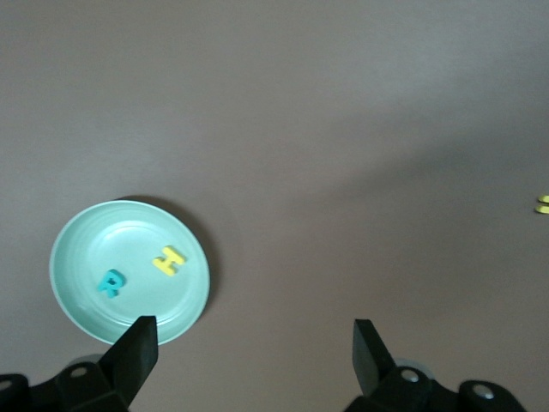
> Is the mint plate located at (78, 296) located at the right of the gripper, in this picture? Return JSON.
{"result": false}
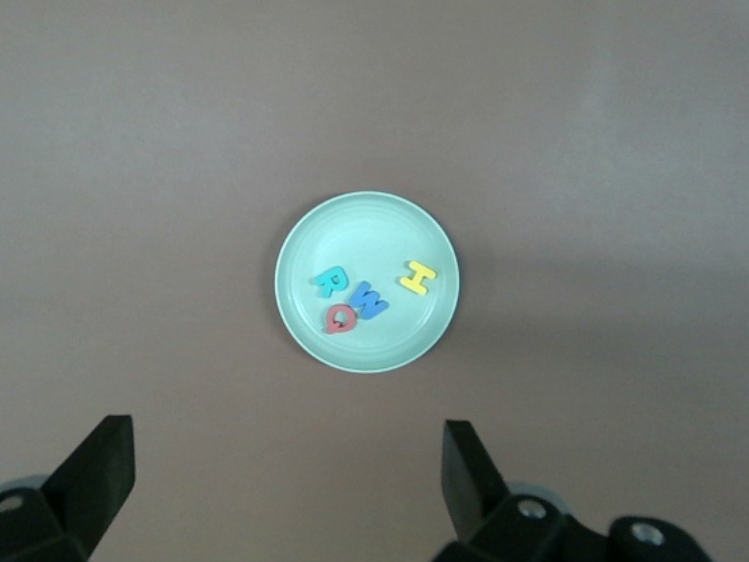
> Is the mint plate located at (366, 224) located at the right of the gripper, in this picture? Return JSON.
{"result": true}
